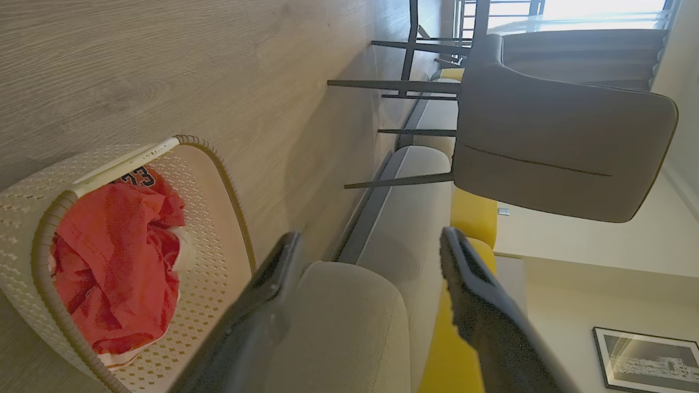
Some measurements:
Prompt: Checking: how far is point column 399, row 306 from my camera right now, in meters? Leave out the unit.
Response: 0.759

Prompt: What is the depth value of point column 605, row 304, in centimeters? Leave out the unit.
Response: 237.9

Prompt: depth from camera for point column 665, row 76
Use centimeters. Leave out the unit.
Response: 294.5

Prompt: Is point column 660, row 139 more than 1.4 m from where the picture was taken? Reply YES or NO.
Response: NO

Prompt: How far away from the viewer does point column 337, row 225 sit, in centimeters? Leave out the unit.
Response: 125.3

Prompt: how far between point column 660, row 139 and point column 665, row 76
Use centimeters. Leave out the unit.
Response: 336.1

